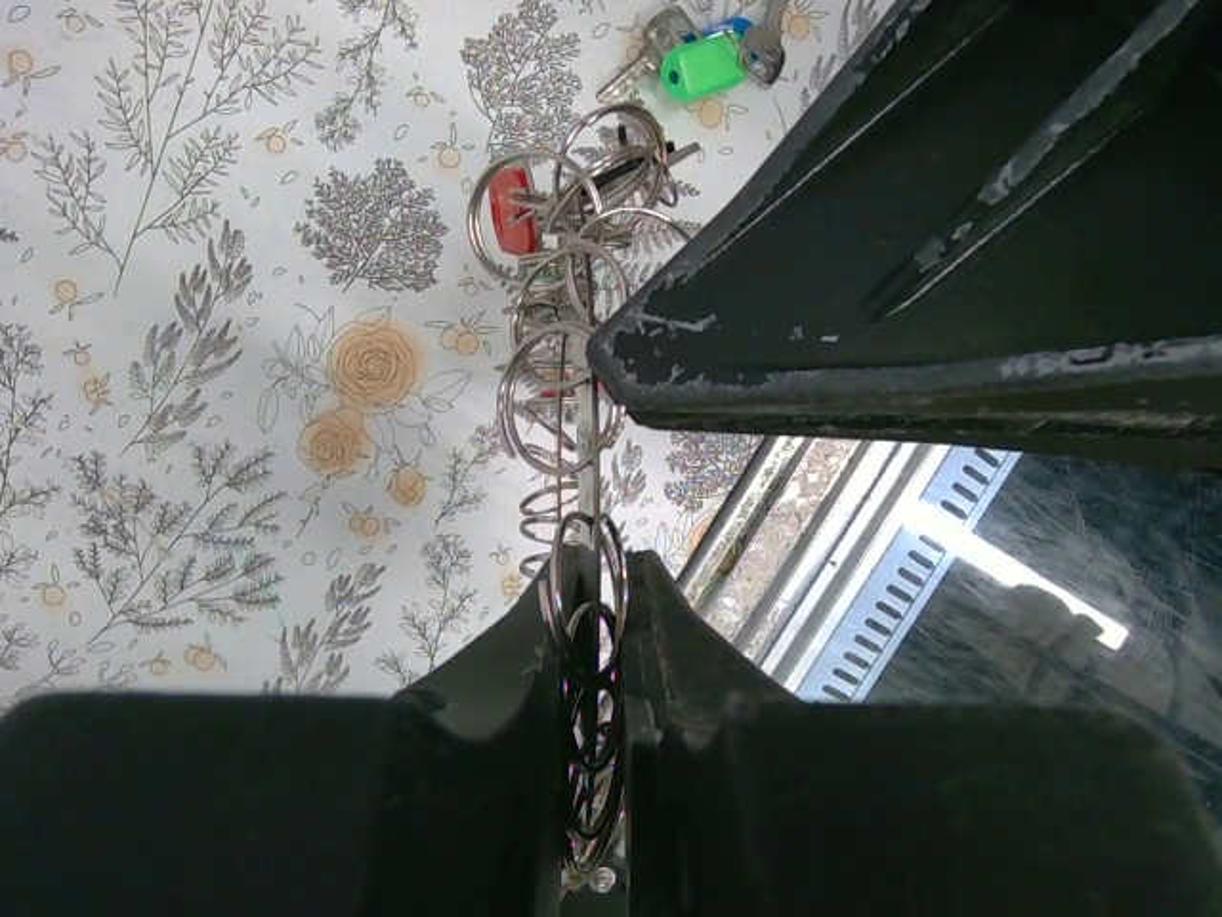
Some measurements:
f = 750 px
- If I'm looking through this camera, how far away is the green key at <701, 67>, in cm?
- Around 32.4 centimetres.
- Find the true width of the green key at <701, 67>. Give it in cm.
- Around 2.2 centimetres.
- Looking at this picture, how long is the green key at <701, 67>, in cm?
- Around 3.7 centimetres.
